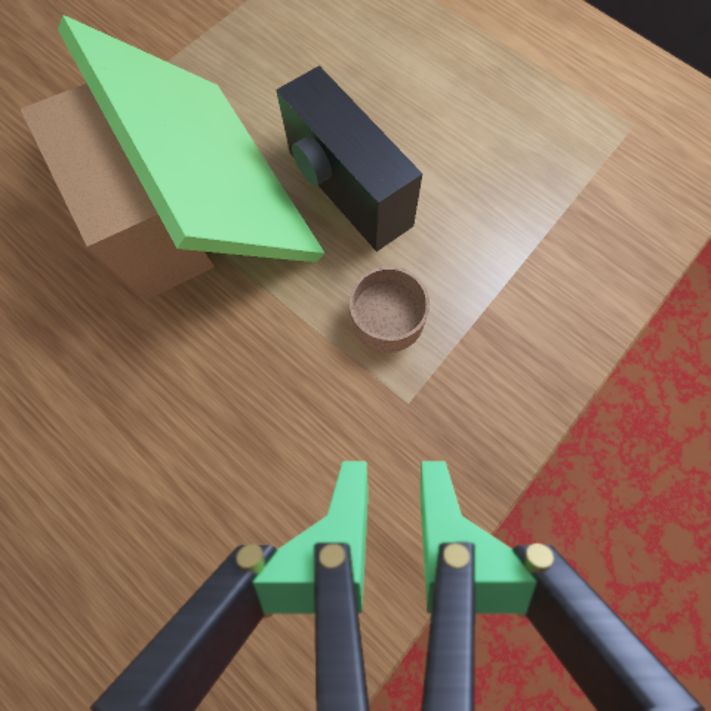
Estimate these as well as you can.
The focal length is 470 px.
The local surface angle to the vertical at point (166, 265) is 0°.
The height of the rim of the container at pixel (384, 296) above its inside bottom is 18 millimetres.
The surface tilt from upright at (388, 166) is 90°.
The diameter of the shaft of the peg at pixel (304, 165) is 28 millimetres.
